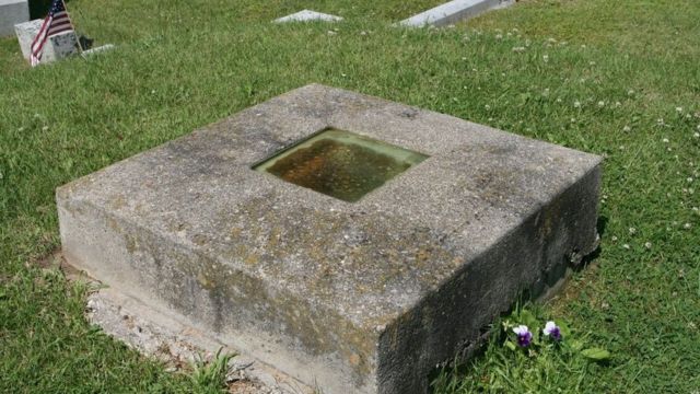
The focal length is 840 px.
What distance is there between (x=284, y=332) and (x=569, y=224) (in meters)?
1.44

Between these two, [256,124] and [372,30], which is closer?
[256,124]

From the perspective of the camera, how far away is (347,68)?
21.1ft

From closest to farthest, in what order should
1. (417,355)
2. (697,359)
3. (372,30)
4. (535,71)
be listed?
(417,355) → (697,359) → (535,71) → (372,30)

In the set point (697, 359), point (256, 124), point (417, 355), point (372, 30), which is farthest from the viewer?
point (372, 30)

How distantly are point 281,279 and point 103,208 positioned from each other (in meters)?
0.95

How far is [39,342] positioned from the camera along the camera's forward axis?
3.38m

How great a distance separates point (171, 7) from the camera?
33.2 feet

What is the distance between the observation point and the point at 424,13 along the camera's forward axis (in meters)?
8.36

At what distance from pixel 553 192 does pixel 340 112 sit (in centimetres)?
131

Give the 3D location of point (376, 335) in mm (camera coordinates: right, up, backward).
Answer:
(85, -441, -2664)

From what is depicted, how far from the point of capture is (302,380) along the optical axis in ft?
9.86

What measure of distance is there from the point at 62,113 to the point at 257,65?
1586 mm

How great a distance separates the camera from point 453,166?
367cm

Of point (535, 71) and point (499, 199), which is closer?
point (499, 199)

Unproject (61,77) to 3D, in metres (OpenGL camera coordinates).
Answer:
(-2.28, 0.95, -6.61)

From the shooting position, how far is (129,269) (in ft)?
11.4

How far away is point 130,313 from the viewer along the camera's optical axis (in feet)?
11.4

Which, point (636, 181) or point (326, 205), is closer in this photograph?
point (326, 205)

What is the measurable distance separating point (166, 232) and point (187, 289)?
234mm

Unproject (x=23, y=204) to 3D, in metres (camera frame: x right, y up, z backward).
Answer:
(-1.73, -0.04, -4.43)

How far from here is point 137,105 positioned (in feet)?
19.3

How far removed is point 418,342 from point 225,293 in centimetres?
74
